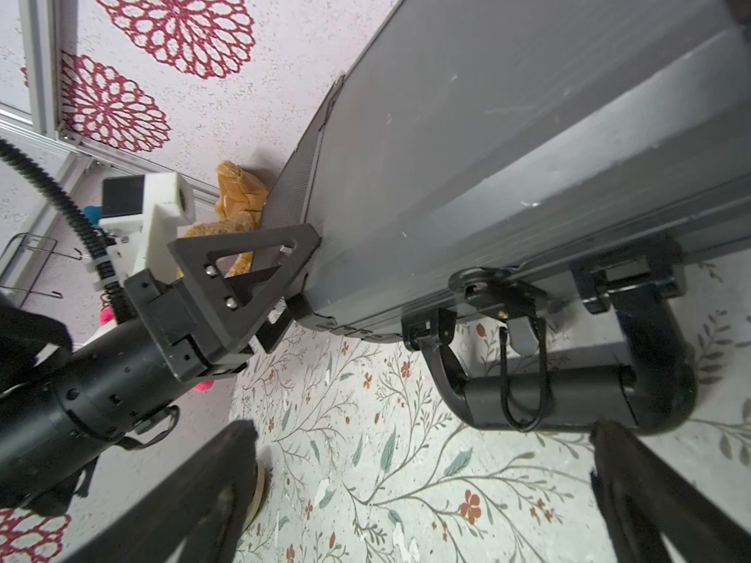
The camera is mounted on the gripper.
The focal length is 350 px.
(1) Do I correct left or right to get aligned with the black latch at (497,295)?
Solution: right
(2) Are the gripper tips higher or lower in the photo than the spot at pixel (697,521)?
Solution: higher
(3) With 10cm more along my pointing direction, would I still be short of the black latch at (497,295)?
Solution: no
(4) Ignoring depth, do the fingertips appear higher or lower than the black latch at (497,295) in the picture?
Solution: lower
